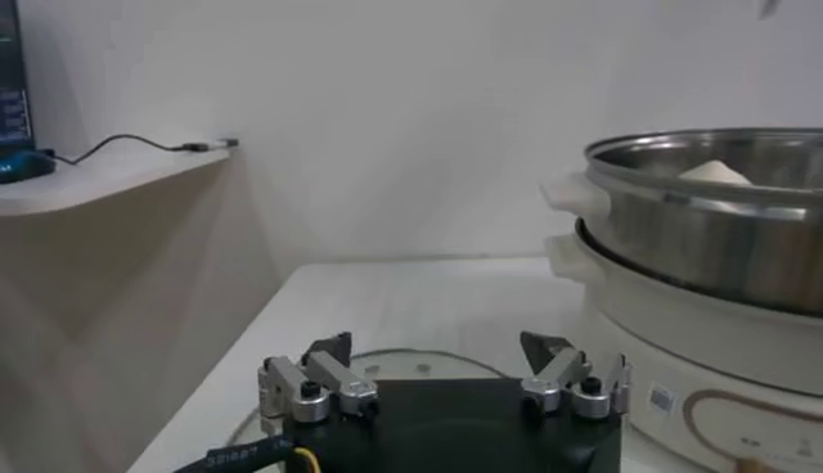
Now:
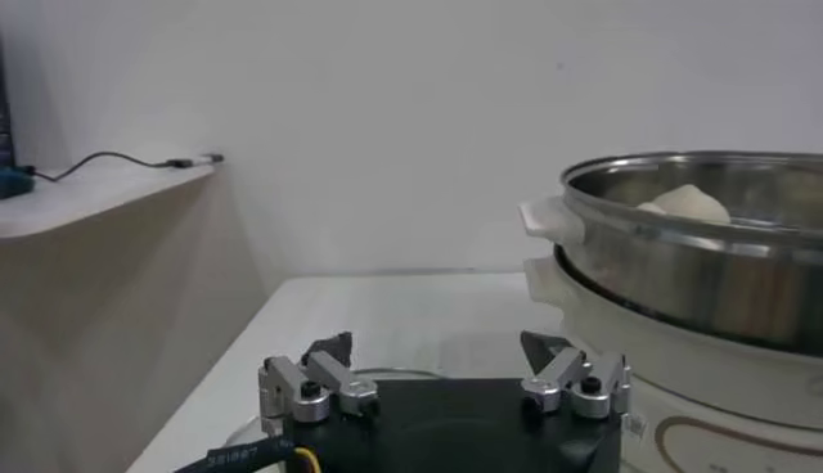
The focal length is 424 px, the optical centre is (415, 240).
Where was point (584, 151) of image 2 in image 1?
[602, 133]
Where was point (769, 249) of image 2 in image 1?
[806, 212]
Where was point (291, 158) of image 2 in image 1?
[305, 142]
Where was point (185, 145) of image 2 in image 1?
[201, 130]
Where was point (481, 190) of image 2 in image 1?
[497, 174]
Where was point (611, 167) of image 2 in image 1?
[635, 145]
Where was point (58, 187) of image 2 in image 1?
[77, 169]
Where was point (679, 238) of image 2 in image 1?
[710, 204]
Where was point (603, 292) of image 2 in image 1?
[629, 264]
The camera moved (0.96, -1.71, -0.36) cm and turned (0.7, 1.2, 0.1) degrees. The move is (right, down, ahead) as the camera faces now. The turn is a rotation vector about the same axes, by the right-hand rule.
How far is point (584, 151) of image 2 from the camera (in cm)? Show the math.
In image 1: (602, 133)
Lens distortion: small
Corrected for the turn = (602, 133) rotated by (-0.7, -1.2, -0.1) degrees = (591, 139)
Parallax in y = 139 - 151 = -12 px
Pixels from centre = 139 - 240 = -101 px
Depth = (focal length × move down - pixels from centre × move ahead) / parallax = (424 × (-1.71) - (-101) × (-0.36)) / (-12) = (-725.04 - 36.36) / (-12) = -761.4 / (-12) = 63.4 cm
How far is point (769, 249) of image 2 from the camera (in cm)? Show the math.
In image 1: (806, 212)
Lens distortion: small
Corrected for the turn = (806, 212) rotated by (-0.7, -1.2, -0.1) degrees = (790, 217)
Parallax in y = 217 - 249 = -32 px
Pixels from centre = 217 - 240 = -23 px
Depth = (focal length × move down - pixels from centre × move ahead) / parallax = (424 × (-1.71) - (-23) × (-0.36)) / (-32) = (-725.04 - 8.28) / (-32) = -733.32 / (-32) = 22.9 cm
